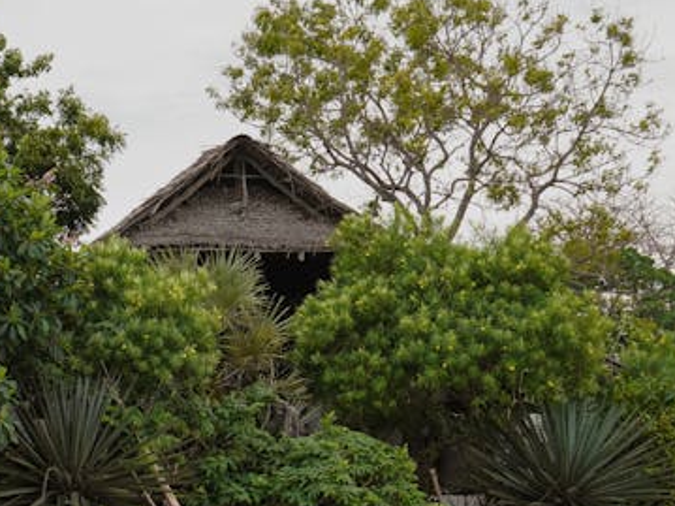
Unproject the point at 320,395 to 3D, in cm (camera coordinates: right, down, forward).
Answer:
(-18, 151, 1563)

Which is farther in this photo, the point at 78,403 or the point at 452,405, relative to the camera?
the point at 452,405

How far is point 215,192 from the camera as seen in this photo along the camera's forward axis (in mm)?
20086

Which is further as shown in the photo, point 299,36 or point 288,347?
point 299,36

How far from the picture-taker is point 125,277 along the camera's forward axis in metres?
13.3

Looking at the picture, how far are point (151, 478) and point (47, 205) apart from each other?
252cm

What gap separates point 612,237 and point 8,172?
19243 millimetres

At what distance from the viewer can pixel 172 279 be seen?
539 inches

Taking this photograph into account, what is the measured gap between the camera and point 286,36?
1201 inches

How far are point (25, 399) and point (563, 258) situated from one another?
646 centimetres

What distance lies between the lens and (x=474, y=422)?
15.4m

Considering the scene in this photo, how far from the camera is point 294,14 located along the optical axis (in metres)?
30.6

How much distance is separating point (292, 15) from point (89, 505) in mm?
19633

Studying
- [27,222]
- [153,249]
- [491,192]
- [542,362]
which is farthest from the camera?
[491,192]

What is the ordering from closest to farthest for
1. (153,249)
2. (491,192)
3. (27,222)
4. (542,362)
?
(27,222), (542,362), (153,249), (491,192)

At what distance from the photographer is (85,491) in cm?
1236

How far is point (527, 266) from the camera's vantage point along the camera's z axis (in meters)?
15.8

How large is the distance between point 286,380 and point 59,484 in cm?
370

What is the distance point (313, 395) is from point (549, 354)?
8.22ft

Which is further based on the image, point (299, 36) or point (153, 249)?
point (299, 36)

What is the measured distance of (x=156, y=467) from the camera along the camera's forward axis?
42.1 feet

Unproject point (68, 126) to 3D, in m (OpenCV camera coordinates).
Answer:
(-5.14, -2.41, 28.19)

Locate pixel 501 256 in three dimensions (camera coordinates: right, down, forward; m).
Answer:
(1.72, 0.04, 15.80)
